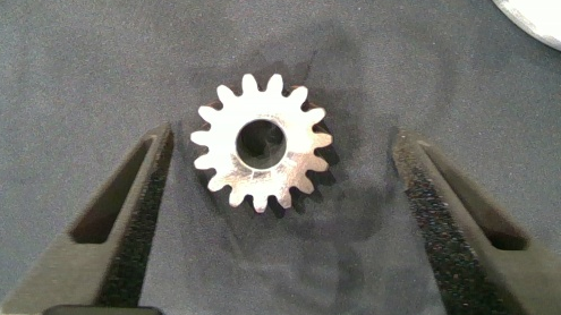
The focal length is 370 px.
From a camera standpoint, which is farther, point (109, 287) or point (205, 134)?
point (205, 134)

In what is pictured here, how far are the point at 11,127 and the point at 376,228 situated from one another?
0.141m

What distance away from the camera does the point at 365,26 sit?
12.8 centimetres

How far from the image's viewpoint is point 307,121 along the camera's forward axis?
0.348ft

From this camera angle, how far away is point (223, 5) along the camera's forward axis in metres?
0.123

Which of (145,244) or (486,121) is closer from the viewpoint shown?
(145,244)

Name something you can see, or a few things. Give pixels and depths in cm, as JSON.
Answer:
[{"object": "disc", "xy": [560, 1], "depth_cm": 12.1}]

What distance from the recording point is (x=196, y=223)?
5.48 inches

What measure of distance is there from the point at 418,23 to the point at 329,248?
0.288 feet

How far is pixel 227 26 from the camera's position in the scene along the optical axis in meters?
0.125

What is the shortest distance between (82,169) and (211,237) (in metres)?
0.055

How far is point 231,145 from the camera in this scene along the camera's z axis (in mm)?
105

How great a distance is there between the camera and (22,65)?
0.123 m

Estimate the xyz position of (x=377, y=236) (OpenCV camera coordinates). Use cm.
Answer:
(3.7, 3.0, 14.4)

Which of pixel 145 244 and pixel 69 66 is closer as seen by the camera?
pixel 145 244

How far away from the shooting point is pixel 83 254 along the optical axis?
2.76 inches

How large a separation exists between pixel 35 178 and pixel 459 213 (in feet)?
0.461

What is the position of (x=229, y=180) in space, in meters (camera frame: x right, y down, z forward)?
(-0.015, 0.007, 0.107)
